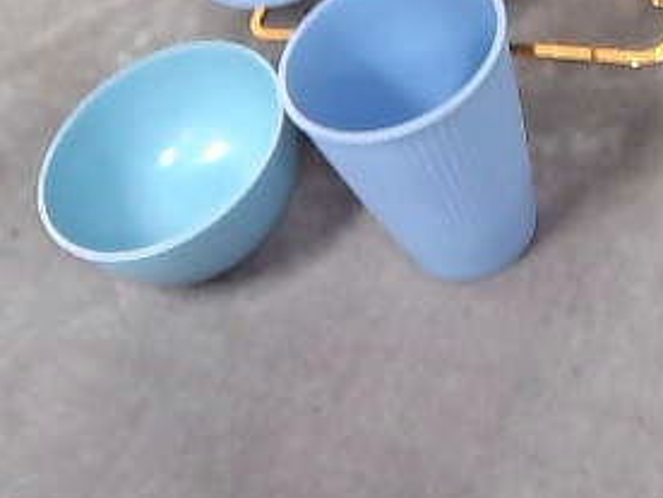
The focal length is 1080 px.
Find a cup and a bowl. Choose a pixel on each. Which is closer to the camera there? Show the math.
Cup: at (395, 75), depth ≈ 42.2 cm
Bowl: at (171, 169), depth ≈ 51.7 cm
Compare the depths: 42.2 < 51.7
Answer: cup
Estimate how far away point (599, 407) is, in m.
0.384
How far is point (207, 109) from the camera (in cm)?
51.0
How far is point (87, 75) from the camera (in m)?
0.618
